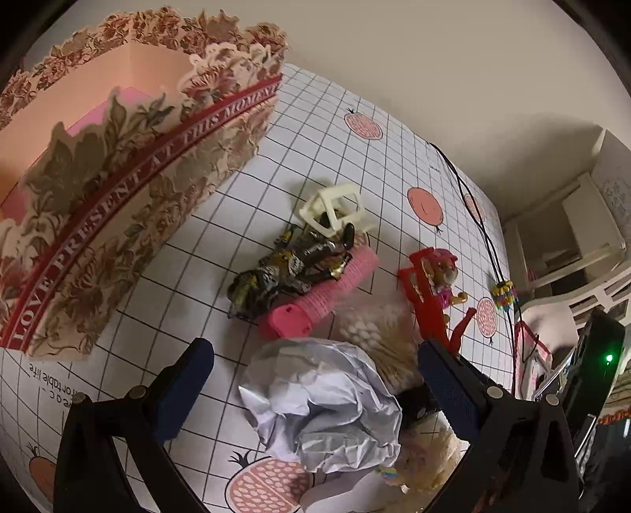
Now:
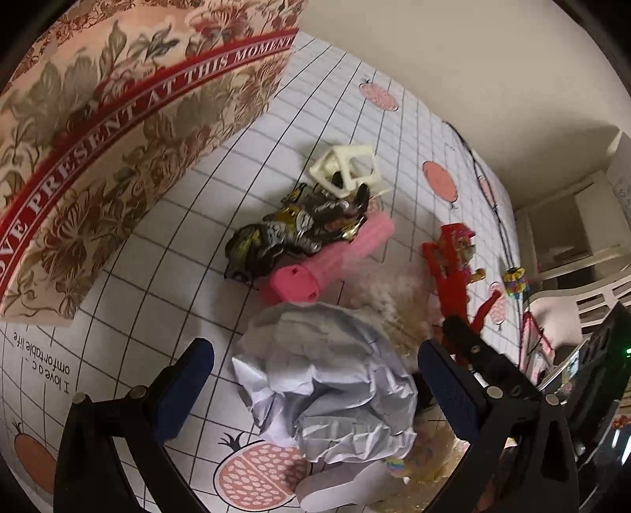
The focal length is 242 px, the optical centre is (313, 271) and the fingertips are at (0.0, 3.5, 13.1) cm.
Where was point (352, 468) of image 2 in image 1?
[349, 479]
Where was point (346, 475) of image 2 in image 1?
[344, 485]
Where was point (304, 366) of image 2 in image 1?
[301, 391]
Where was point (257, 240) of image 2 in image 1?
[255, 286]
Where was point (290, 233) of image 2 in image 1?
[284, 275]
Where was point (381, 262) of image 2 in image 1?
[369, 292]
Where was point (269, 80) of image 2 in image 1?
[258, 126]
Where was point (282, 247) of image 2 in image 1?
[277, 289]
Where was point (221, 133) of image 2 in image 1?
[216, 180]
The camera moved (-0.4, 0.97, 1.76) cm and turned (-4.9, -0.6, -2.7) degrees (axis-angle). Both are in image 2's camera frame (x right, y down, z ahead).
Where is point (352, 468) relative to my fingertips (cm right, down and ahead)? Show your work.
Same point in image 1: (349, 479)
Lens distortion: too large to triangulate
Depth by eye: about 11.5 cm
Right of the camera: about 2.5 cm
Down from the camera: about 12.6 cm
Offset = (right, down, depth) - fingertips = (2.5, 12.6, 11.5) - (0.0, 3.5, 13.1) = (2.5, 9.1, -1.6) cm
Would the fingertips close on that exact spot? no
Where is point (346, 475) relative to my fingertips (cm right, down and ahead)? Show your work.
Same point in image 1: (344, 485)
Lens distortion: too large to triangulate
Depth by eye: about 11.1 cm
Right of the camera: about 2.1 cm
Down from the camera: about 12.9 cm
Offset = (right, down, depth) - fingertips = (2.1, 12.9, 11.1) - (0.0, 3.5, 13.1) = (2.1, 9.4, -2.0) cm
Would the fingertips close on that exact spot? no
